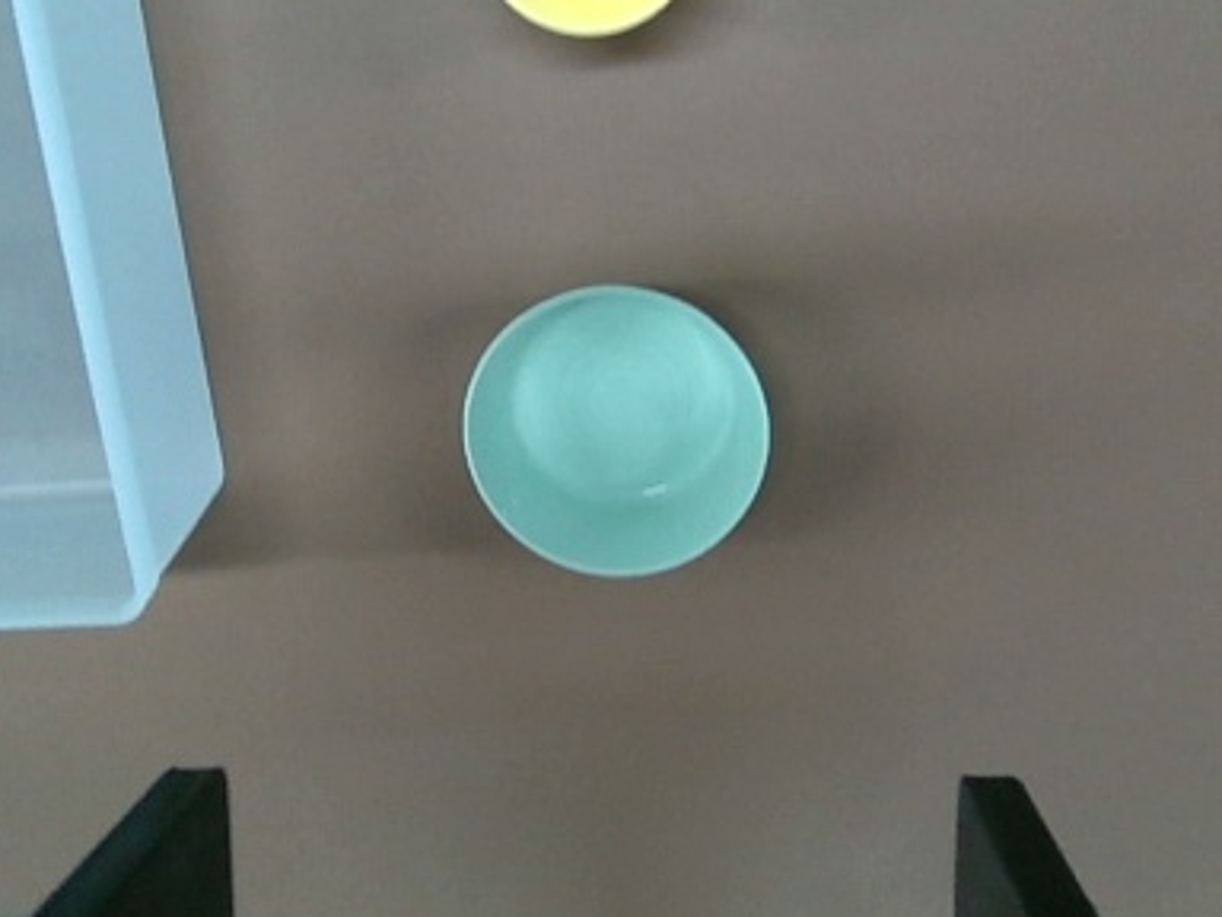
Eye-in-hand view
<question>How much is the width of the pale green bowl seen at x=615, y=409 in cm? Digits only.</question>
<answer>12.2</answer>
